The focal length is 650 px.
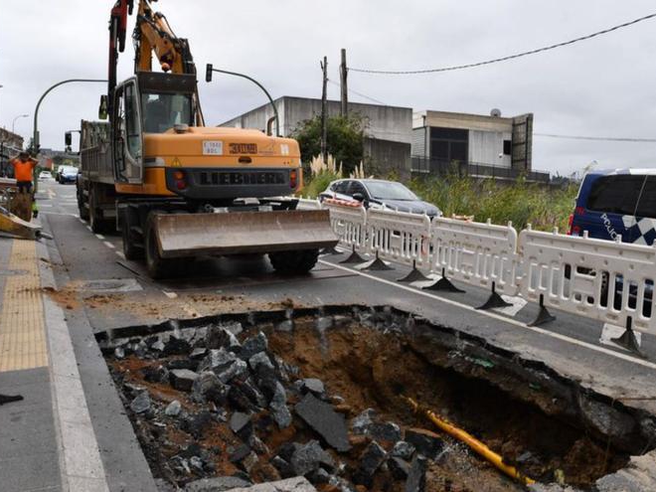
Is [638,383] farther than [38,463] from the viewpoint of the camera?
Yes

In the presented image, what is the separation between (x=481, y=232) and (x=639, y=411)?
167 inches

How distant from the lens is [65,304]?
26.4 feet

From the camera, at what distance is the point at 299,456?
523cm

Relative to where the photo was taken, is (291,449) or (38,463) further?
(291,449)

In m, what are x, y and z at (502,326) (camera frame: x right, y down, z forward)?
(2.04, 0.94, 7.52)

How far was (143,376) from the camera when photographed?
20.1 feet

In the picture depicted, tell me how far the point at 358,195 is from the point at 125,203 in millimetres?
6517

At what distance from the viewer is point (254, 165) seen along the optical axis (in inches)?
418

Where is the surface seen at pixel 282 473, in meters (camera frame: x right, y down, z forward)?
(-0.35, 1.77, 5.08)

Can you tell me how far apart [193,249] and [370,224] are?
3.91 m

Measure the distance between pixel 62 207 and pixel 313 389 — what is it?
23006 millimetres

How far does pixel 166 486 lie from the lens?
3994 millimetres

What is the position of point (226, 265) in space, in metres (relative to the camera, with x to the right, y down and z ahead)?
(-1.84, 0.36, 11.91)

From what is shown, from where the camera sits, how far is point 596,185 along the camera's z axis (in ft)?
29.6

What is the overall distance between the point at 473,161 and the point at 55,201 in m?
26.4

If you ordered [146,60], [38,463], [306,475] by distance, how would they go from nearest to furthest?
[38,463] < [306,475] < [146,60]

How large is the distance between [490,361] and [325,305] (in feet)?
7.91

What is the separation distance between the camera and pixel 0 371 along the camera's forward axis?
5.23 meters

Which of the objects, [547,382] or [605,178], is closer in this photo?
[547,382]

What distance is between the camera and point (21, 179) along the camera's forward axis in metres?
17.3

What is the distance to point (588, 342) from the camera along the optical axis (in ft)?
22.7

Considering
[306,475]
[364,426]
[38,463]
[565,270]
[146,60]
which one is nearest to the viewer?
[38,463]
